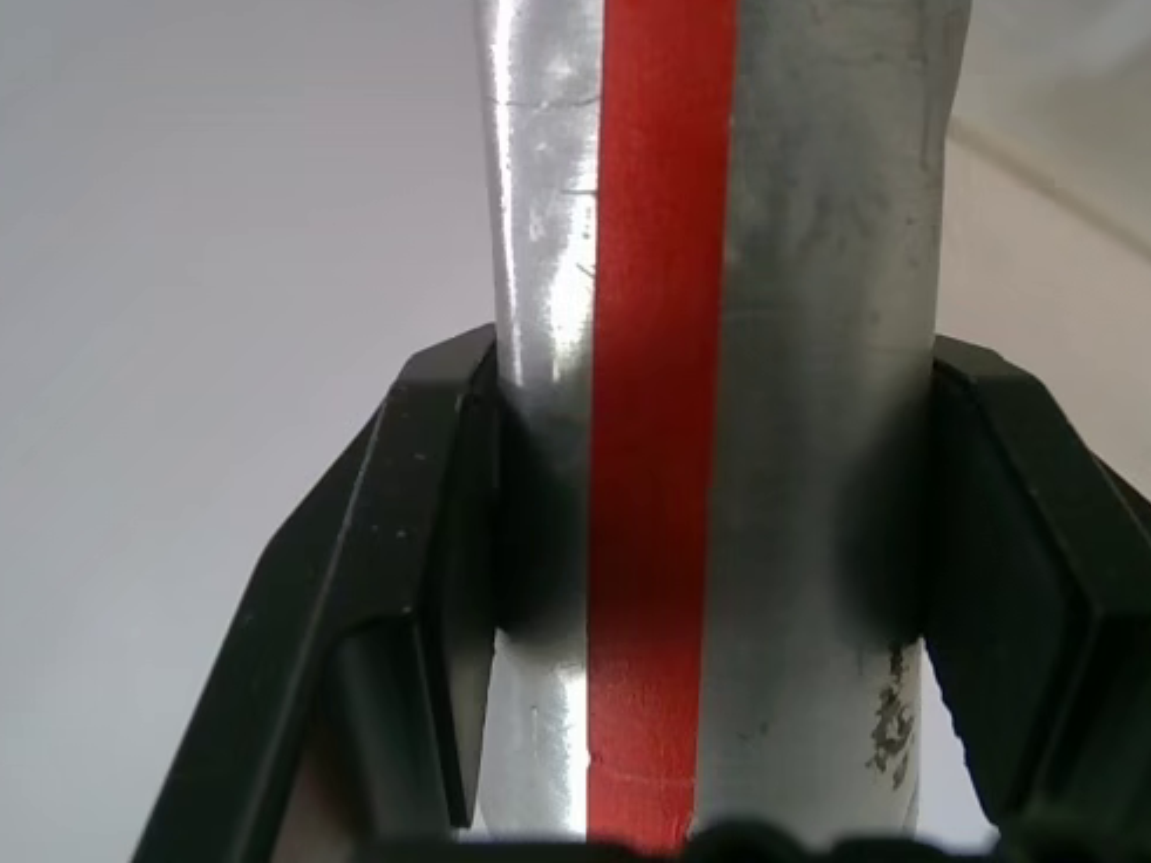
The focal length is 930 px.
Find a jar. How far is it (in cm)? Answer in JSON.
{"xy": [711, 207], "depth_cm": 6.9}
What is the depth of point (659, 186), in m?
0.069
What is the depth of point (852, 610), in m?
0.078
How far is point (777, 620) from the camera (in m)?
0.076
